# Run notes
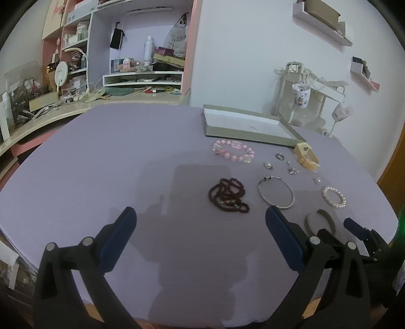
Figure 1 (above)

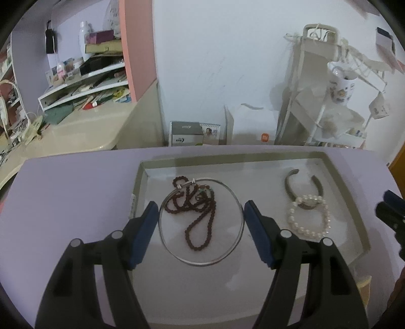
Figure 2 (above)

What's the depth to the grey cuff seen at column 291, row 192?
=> ~18.3 centimetres
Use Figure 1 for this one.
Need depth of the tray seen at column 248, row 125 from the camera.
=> ~45.8 centimetres
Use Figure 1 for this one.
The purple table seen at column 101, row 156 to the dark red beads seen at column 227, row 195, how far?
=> ~23.8 centimetres
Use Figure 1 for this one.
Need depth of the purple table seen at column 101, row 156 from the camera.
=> ~25.2 centimetres
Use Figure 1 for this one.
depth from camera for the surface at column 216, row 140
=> ~35.0 centimetres
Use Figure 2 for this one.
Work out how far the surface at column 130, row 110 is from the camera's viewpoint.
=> ~36.3 centimetres
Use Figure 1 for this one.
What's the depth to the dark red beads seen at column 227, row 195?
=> ~21.8 centimetres
